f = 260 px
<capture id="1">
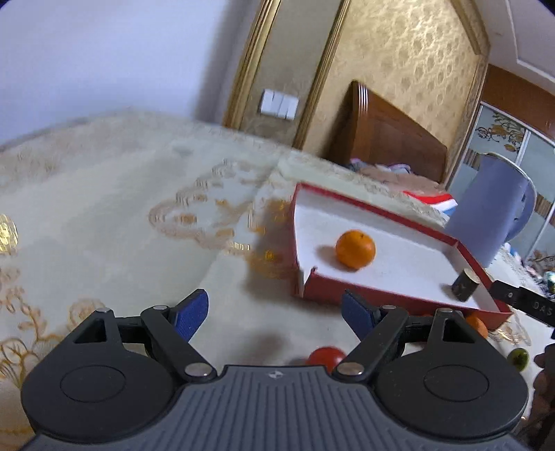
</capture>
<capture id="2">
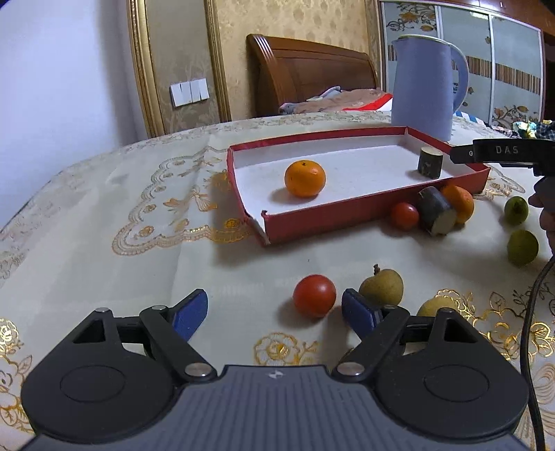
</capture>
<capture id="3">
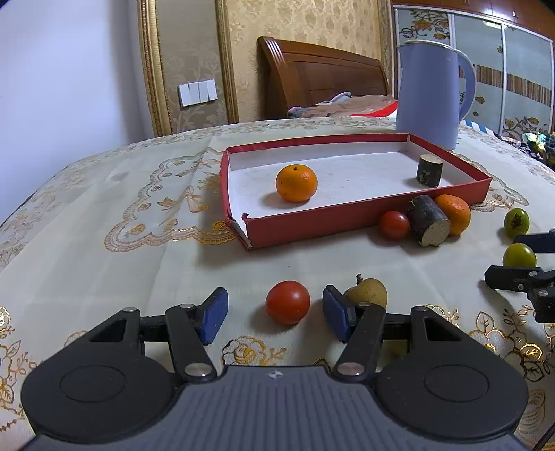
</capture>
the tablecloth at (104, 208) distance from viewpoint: 30.3 cm
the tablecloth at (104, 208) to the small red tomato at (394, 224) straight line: 35.2 cm
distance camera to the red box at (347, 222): 21.5 cm
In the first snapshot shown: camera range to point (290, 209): 28.0 cm
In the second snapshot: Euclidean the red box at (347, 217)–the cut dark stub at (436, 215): 8.1 cm
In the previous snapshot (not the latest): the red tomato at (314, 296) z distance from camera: 14.6 cm
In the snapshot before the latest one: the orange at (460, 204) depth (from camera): 20.4 cm
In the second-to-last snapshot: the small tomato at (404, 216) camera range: 21.0 cm
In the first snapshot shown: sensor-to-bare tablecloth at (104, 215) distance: 21.4 cm
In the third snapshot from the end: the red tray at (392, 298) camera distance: 19.6 cm
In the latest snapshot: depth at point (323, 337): 14.2 cm
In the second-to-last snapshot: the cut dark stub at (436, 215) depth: 19.3 cm
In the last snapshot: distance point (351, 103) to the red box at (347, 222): 144.3 cm
